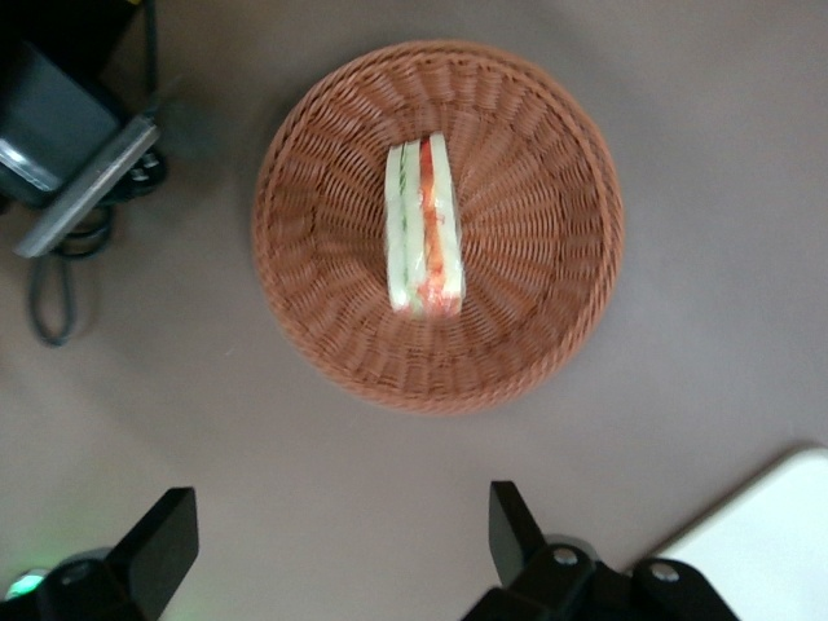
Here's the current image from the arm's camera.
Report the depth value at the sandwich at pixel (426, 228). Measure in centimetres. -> Seen from the camera, the sandwich at pixel (426, 228) lies at a depth of 36.8 centimetres.
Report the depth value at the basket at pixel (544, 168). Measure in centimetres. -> Seen from the camera, the basket at pixel (544, 168) lies at a depth of 42.5 centimetres.
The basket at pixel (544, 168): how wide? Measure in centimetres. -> The breadth of the basket at pixel (544, 168) is about 29.8 centimetres.
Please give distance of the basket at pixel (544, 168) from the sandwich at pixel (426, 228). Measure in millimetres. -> Measured in 3D, the distance from the basket at pixel (544, 168) to the sandwich at pixel (426, 228) is 131 millimetres.
